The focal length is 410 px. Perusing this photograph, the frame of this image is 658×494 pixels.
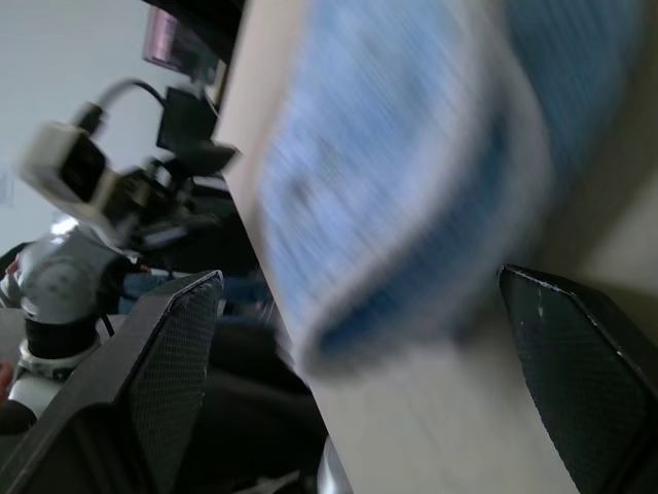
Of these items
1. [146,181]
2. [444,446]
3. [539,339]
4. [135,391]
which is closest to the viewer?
[135,391]

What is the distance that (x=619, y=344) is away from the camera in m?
0.06

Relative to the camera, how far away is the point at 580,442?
0.226 feet

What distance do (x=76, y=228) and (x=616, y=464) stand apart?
1.204 ft

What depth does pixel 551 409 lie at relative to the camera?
0.252 feet

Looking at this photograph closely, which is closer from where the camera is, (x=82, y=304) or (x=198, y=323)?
(x=198, y=323)

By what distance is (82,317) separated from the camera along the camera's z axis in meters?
0.35

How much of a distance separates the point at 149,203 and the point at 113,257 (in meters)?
0.08

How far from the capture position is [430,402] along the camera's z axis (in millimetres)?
123

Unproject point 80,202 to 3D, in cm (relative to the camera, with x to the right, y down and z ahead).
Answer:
(-15.8, -2.9, 26.2)

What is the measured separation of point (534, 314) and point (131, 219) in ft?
0.91

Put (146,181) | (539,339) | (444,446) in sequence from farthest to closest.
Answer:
(146,181) → (444,446) → (539,339)

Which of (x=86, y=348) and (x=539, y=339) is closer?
(x=539, y=339)

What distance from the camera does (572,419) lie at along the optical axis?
71mm

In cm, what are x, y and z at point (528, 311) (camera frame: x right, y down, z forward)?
(4.3, 1.4, 8.4)

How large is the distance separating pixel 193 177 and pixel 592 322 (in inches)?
11.22

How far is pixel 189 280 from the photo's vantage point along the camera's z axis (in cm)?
8.8

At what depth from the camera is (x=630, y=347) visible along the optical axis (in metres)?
0.06

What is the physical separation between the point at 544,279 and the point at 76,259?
35.1cm

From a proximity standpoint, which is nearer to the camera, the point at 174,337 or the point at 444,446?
the point at 174,337

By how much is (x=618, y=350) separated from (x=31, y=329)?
1.331 feet

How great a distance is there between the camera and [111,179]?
0.913 feet

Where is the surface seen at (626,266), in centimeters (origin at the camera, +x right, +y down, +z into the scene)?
(6.4, 0.4, 8.4)
